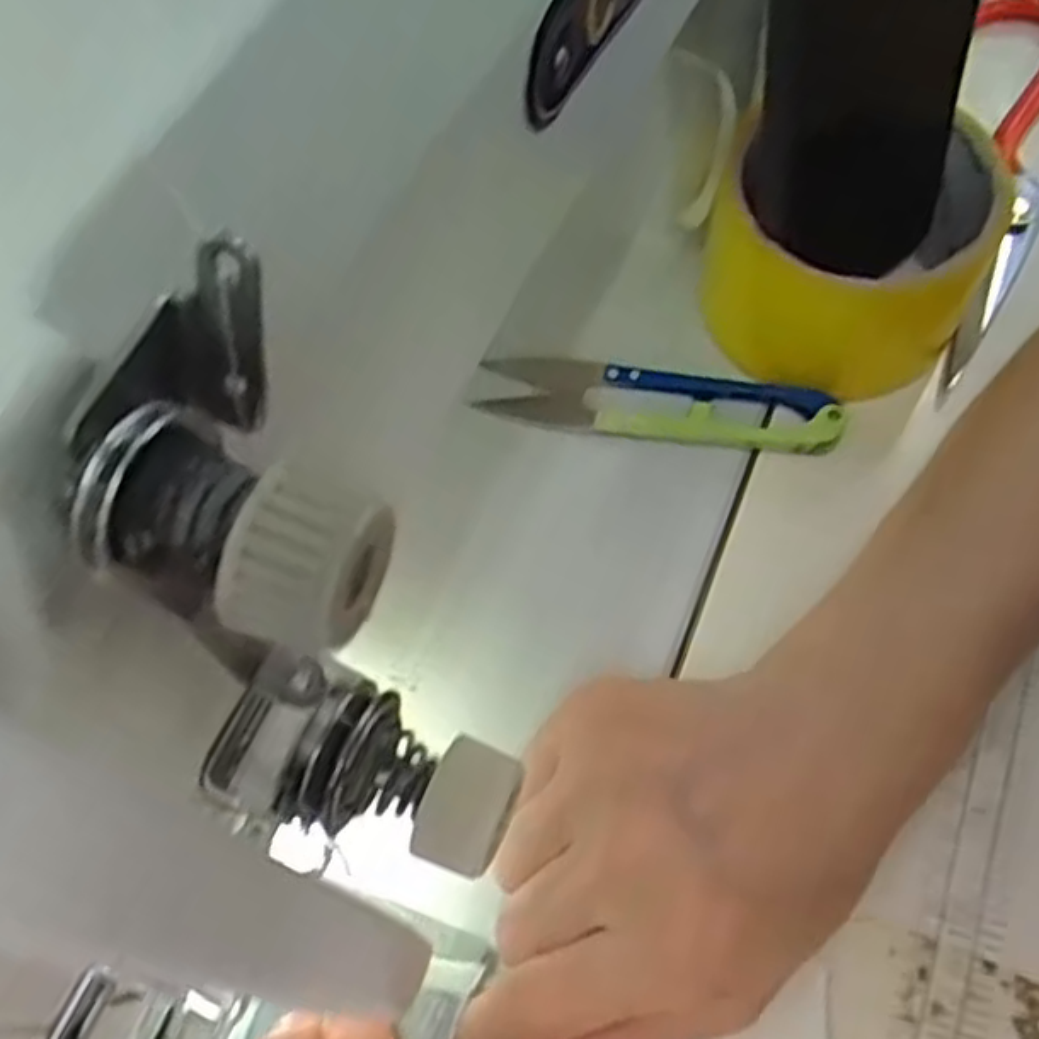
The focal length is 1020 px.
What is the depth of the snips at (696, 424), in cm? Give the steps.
Endpoints: (479, 367), (846, 415)
Real span ≈ 12.0 cm
Span in pixels = √((846 - 479)² + (415 - 367)²) = 370 px
Depth = focal length × real span / span in pixels = 1020 × 12.0 / 370 = 33.1 cm
